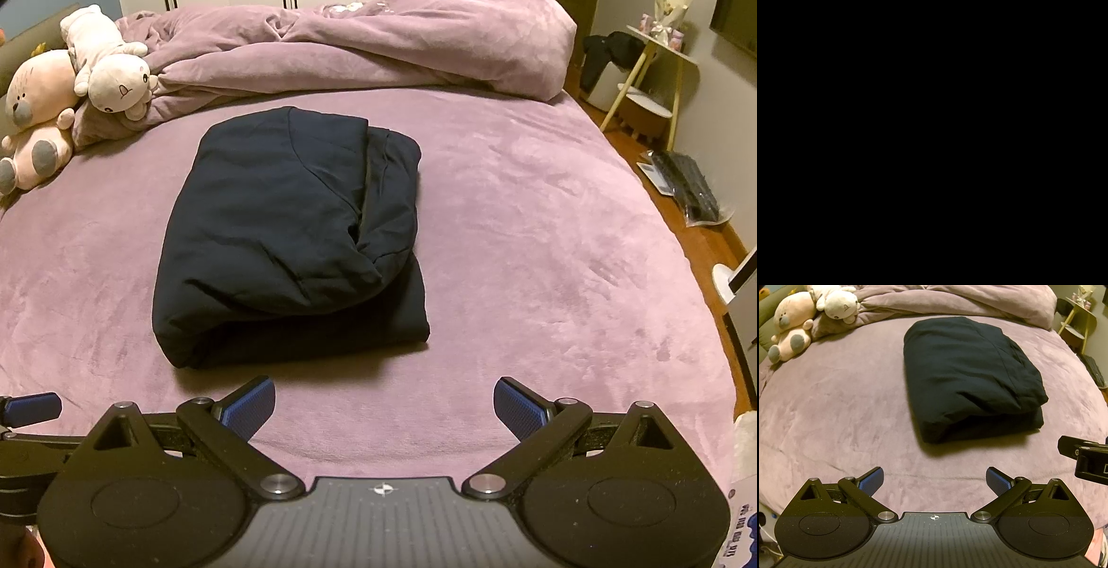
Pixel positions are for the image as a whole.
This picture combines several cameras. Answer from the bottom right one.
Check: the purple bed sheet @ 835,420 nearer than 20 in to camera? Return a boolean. True
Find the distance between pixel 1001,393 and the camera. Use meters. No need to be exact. Approximately 0.22 m
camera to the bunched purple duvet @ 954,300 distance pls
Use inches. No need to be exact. Approximately 22 in
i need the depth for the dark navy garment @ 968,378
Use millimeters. Approximately 235 mm
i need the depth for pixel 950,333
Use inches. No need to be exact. Approximately 12 in
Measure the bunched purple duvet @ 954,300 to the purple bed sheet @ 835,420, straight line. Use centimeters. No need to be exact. Approximately 69 cm
